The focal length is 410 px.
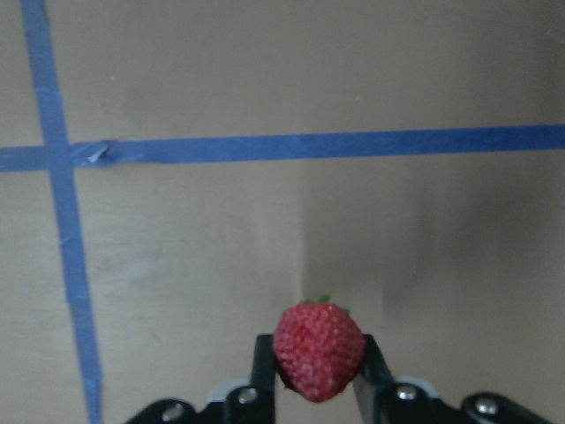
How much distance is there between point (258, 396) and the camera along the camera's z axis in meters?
0.113

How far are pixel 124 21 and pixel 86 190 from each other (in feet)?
0.227

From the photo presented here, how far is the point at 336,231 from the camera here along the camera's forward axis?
0.174 meters

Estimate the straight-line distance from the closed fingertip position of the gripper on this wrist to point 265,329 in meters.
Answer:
0.031

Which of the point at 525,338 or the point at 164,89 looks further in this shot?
the point at 525,338

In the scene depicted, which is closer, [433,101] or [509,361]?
[433,101]

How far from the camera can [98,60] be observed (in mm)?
161

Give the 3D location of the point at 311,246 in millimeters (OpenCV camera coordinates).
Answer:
(12, 14, 176)

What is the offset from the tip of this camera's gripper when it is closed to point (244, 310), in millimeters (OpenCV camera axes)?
(-29, -15, 21)

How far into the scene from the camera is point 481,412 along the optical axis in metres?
0.102

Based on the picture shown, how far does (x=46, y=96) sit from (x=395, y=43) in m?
0.140

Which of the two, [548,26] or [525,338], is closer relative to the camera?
[548,26]

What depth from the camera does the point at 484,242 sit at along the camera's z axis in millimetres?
175

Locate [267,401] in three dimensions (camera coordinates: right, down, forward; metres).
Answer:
(-0.005, 0.051, 0.112)

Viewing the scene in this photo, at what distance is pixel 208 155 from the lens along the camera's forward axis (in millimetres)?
168

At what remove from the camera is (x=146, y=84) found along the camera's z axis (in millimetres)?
163

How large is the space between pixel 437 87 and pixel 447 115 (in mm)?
12

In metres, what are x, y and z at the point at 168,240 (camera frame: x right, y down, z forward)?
(-0.049, 0.012, 0.175)

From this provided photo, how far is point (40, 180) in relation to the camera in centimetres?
17.0

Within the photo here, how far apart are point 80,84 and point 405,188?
0.138 meters

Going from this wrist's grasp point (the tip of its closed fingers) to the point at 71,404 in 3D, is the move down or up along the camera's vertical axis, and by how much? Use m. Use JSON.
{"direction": "down", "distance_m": 0.032}

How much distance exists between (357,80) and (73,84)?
0.369ft

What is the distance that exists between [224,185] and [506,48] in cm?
12.4

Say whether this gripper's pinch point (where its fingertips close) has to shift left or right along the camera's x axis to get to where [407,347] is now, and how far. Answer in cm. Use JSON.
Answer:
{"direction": "right", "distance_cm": 4.4}

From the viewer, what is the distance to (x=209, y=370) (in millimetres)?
187
